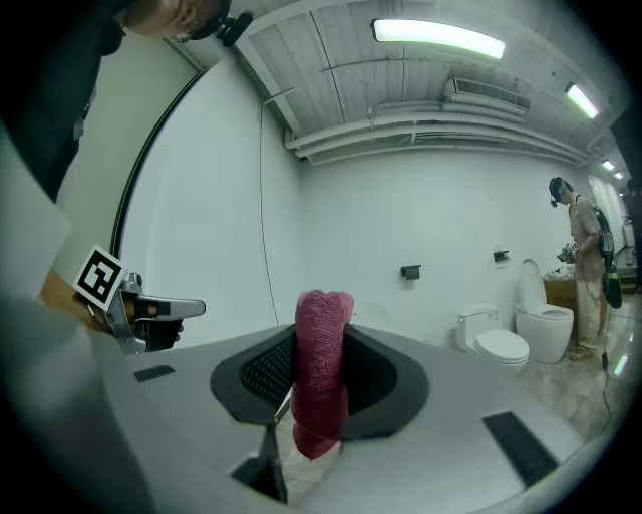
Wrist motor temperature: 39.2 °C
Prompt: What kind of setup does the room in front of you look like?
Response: A mock bathroom area indoors

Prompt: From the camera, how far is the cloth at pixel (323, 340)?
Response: It's roughly 0.09m from the lens.

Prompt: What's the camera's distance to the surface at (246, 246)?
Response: 0.89m from the camera.

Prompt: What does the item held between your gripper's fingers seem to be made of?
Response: Fabric

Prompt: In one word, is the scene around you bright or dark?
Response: Bright

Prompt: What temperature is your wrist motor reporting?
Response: My wrist motor is reporting 39.2 °C.

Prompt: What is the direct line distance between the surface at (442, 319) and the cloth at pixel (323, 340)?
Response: Around 1.76m.

